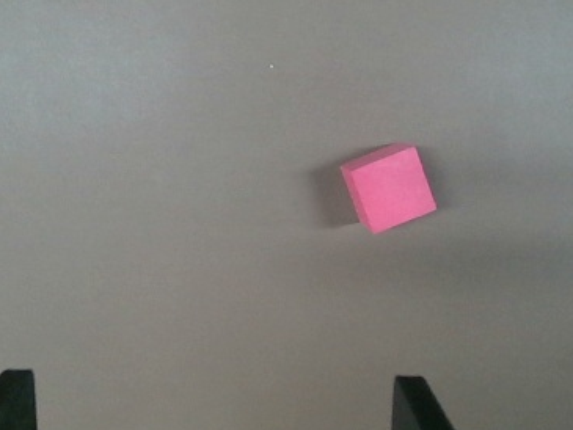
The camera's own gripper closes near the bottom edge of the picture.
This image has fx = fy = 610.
Is it a move to the right to line the TCP up with the pink cube at (386, 189)?
[a] Yes [b] No
=> [a]
In its own camera frame, must the tool tip rise or drop to point straight at the pink cube at (386, 189)?
[a] up [b] down
=> [a]
Measured only along the gripper's pointing direction, how far away from the fingertips is the pink cube at (386, 189)?
[a] 7 inches [b] 14 inches [c] 31 inches [d] 65 inches
=> [b]
